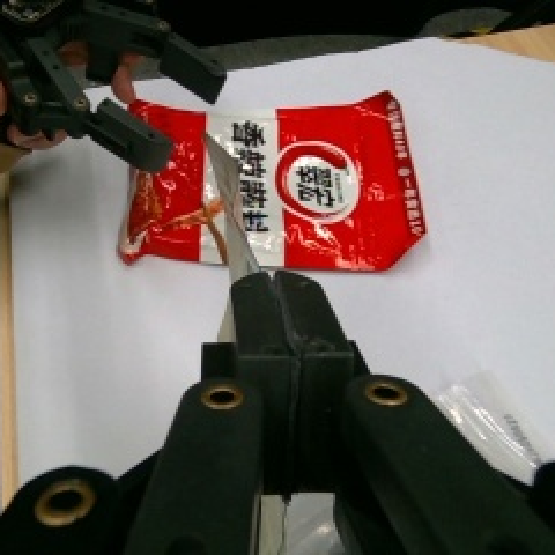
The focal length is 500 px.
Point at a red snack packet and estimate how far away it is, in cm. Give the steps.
Location: (329, 188)
Endpoints: (132, 180), (415, 180)
Size in pixels = 415 − 132 = 283 px
True size ≈ 20.7 cm
Distance = focal length × true size ÷ size in pixels = 500 × 20.7 ÷ 283 = 36.6 cm
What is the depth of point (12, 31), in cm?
24.2
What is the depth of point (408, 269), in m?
0.351
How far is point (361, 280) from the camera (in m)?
0.346
